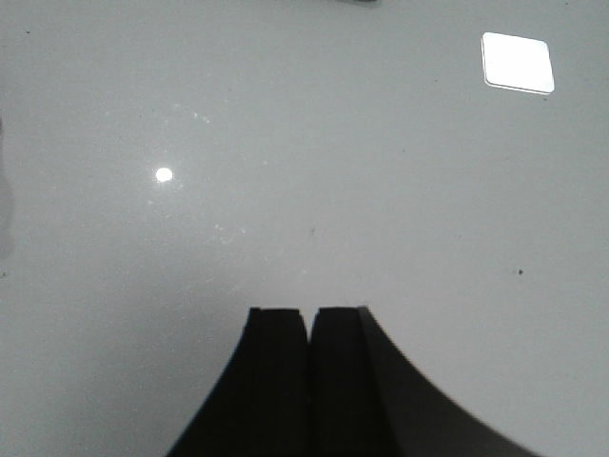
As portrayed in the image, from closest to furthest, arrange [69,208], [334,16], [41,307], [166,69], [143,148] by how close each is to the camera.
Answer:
[41,307], [69,208], [143,148], [166,69], [334,16]

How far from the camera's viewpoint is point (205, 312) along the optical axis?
30.0 centimetres

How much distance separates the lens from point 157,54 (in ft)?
1.298

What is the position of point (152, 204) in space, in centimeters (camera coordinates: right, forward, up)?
(-10.5, 33.2, 0.9)

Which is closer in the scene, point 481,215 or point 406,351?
point 406,351

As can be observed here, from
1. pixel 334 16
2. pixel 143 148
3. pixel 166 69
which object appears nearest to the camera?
pixel 143 148

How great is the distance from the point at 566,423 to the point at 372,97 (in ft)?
0.894

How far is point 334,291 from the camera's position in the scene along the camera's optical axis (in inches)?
12.40

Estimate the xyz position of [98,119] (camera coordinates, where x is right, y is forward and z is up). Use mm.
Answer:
(-155, 360, 75)

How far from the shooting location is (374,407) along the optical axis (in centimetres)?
8.2

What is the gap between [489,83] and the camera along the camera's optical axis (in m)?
0.421

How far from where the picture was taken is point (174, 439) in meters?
0.266

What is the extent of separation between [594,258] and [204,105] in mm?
317

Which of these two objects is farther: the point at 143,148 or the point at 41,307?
the point at 143,148

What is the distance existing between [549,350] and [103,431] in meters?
0.280

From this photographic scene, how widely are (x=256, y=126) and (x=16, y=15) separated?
23.0 centimetres

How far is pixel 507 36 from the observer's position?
0.449 meters

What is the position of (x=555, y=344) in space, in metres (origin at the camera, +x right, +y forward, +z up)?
(0.168, 0.313, -0.084)

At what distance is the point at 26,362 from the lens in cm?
27.7

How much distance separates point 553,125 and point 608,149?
0.158ft

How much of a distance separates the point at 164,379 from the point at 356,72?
0.943ft

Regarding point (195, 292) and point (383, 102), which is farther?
point (383, 102)

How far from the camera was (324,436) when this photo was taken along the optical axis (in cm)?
7.8
